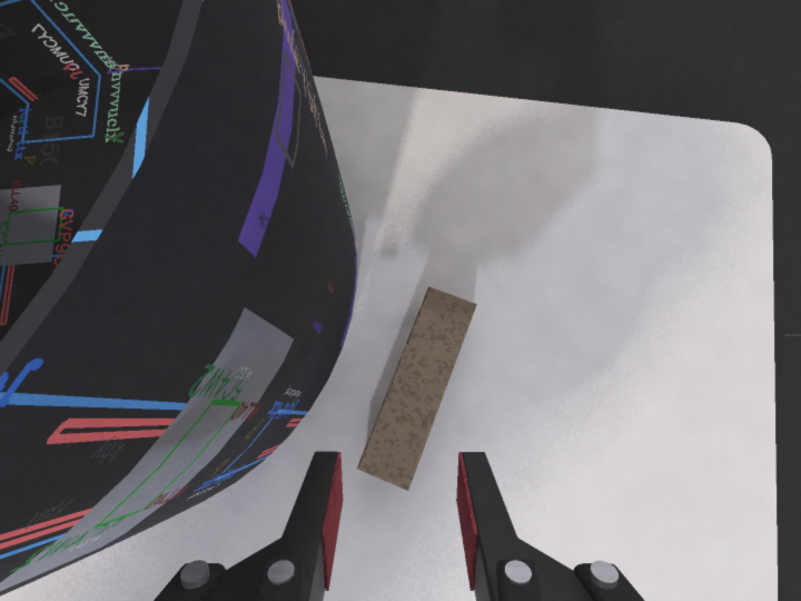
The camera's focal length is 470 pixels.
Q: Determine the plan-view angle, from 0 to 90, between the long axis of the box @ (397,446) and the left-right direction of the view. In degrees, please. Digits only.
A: 68
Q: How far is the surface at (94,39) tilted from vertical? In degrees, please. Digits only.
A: 3
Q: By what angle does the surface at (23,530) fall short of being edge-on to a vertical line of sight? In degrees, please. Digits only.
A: 1
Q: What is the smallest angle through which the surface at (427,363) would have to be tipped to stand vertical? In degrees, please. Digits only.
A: 90
